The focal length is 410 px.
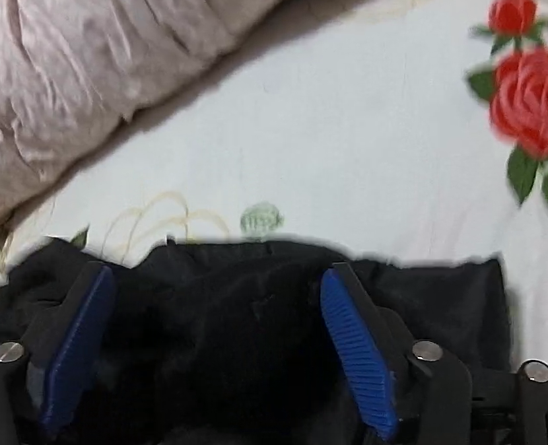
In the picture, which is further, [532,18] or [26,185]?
[26,185]

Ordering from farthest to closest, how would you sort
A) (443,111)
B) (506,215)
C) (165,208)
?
(165,208)
(443,111)
(506,215)

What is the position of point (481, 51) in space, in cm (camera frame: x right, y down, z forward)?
(16.3, -12.1, 26.1)

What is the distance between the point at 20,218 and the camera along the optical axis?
0.545 meters

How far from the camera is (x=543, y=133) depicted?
8.51 inches

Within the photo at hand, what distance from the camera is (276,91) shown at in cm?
37.1

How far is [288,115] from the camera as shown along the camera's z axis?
350mm

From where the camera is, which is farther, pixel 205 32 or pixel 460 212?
pixel 205 32

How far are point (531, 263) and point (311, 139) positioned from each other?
0.646 ft

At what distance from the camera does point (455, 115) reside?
262mm

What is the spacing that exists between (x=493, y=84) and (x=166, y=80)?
330 millimetres

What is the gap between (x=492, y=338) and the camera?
16.2cm

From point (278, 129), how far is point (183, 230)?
12.3 cm

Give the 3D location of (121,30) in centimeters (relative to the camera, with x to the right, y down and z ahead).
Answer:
(-15.4, -19.6, 36.3)

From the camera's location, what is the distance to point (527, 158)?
22.1cm

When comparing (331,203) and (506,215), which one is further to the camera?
(331,203)

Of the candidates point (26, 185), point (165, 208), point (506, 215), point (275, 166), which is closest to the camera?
point (506, 215)

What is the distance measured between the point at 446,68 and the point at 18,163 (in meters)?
0.517

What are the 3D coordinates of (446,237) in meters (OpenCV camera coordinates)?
(0.108, 0.012, 0.239)

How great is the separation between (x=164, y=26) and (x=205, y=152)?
13.5 cm

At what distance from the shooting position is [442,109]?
10.61 inches

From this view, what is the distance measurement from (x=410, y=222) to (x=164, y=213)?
22.9 cm

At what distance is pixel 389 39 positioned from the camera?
0.319 metres
